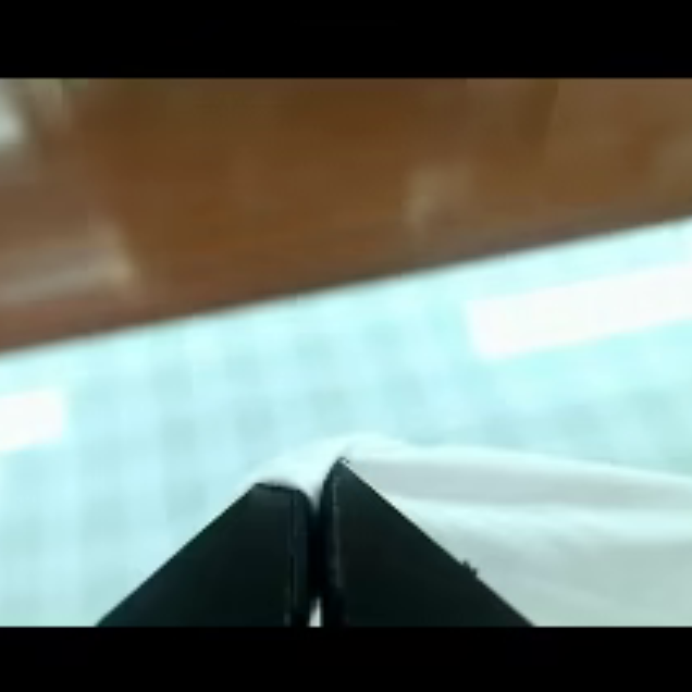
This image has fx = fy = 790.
distance from the spot at pixel (494, 272) to the spot at pixel (618, 138) (cm) = 26.5
the spot at pixel (536, 331) or the spot at pixel (618, 138) farther away = spot at pixel (618, 138)
measured depth of the spot at pixel (24, 383) (cm) = 81.6
farther of the spot at pixel (174, 373) and the spot at pixel (687, 145) = spot at pixel (687, 145)
